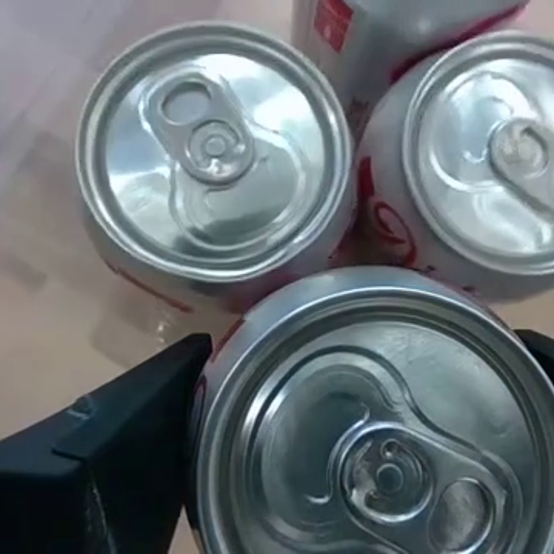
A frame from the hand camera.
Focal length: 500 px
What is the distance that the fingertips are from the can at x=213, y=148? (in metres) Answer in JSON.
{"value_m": 0.056}
